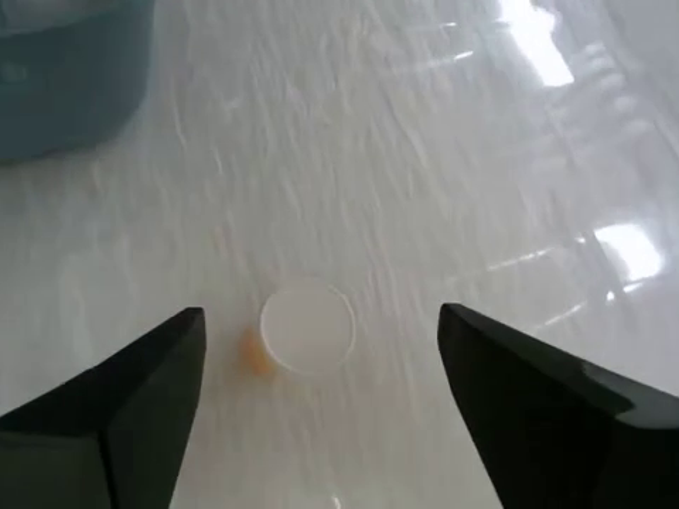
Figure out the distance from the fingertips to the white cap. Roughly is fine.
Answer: 1 centimeter.
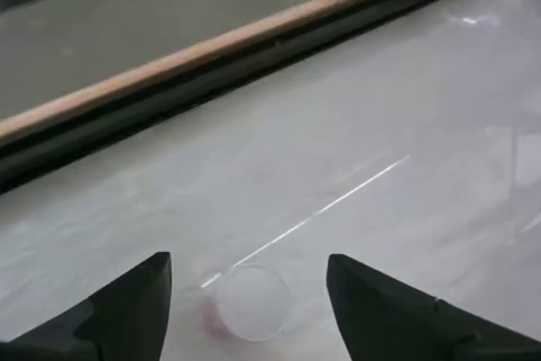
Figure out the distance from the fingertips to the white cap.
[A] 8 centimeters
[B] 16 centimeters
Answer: [A]
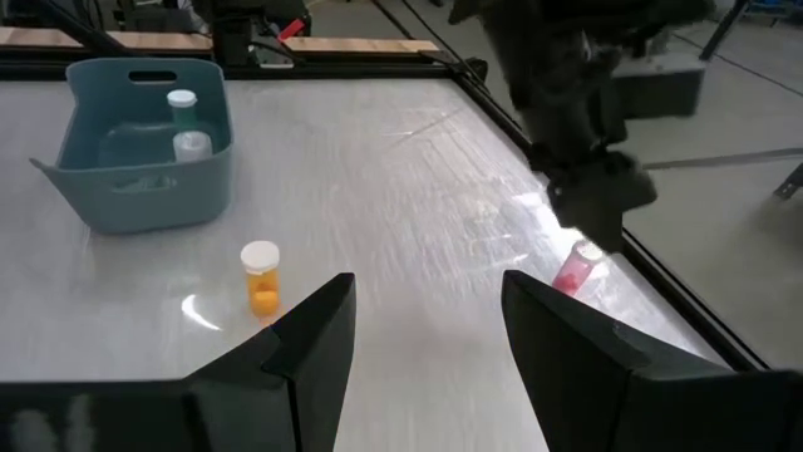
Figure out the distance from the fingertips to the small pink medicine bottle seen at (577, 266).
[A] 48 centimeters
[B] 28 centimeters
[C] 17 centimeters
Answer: [B]
